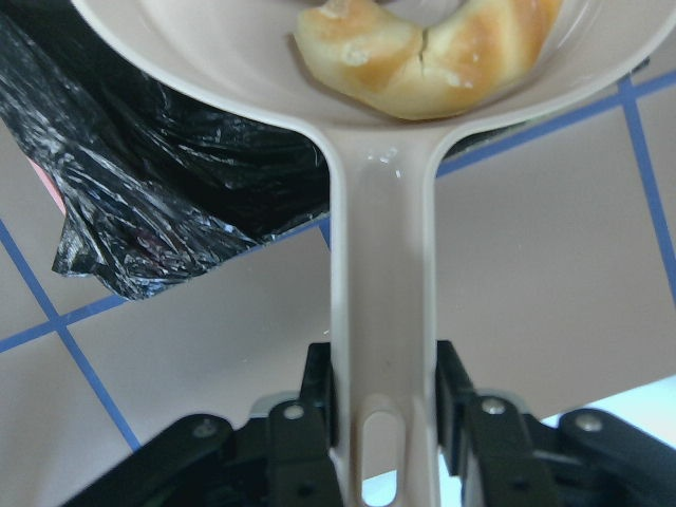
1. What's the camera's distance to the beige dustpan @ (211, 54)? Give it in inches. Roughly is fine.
Maybe 7 inches.
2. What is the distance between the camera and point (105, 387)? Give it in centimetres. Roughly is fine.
I'd estimate 42 centimetres.
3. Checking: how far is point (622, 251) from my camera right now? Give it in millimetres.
Roughly 386 millimetres.
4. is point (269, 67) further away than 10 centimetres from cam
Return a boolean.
true
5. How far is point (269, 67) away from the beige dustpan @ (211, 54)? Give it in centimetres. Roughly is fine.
About 2 centimetres, straight-line.
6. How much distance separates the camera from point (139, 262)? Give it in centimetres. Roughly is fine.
It's roughly 28 centimetres from the lens.
